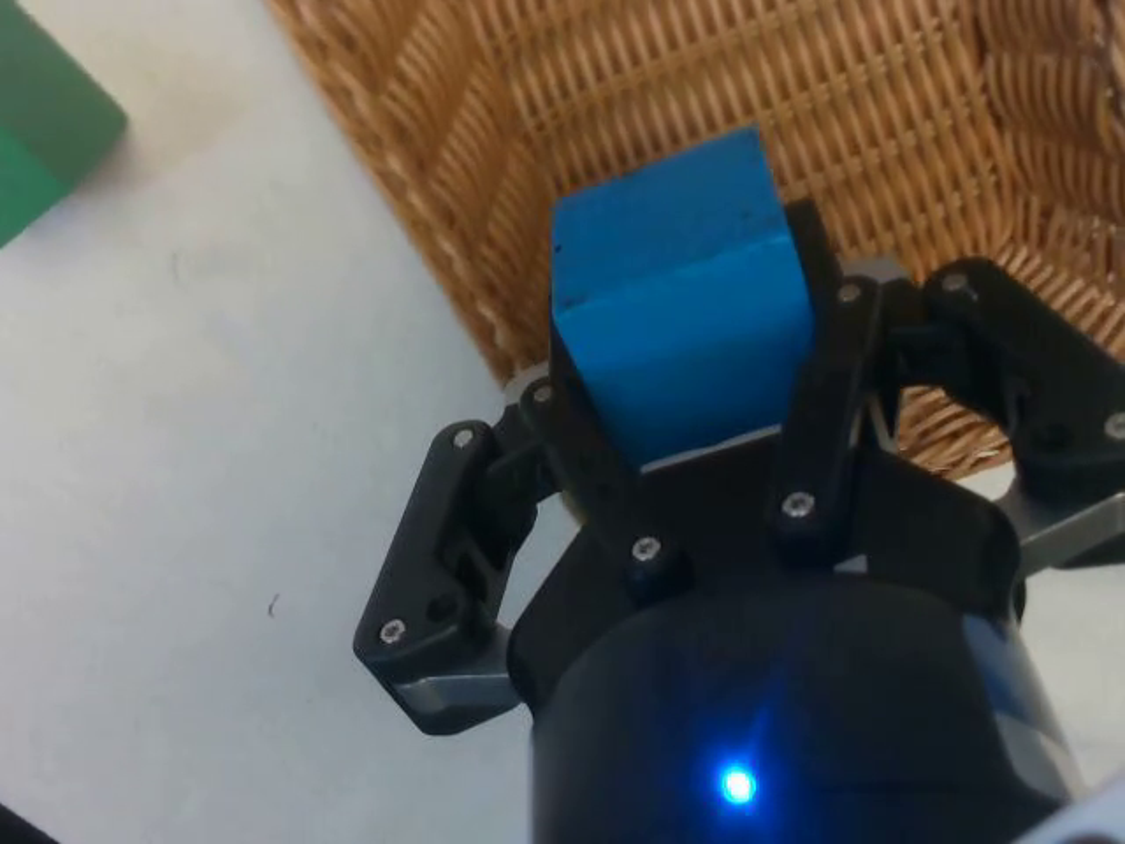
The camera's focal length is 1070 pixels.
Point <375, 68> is 0.057 metres above the work surface.
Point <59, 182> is 0.044 metres above the work surface.
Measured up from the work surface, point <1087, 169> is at 0.036 metres.
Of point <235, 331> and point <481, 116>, point <235, 331> is lower.
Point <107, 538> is 0.000 metres above the work surface.
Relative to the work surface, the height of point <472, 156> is 0.039 metres.
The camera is 0.316 metres above the work surface.
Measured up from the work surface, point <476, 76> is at 0.020 metres.
